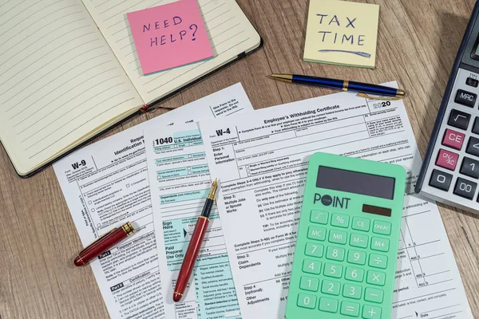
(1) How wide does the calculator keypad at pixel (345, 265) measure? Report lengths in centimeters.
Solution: 8.7 centimeters.
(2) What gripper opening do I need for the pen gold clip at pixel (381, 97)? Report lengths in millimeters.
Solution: 3 millimeters.
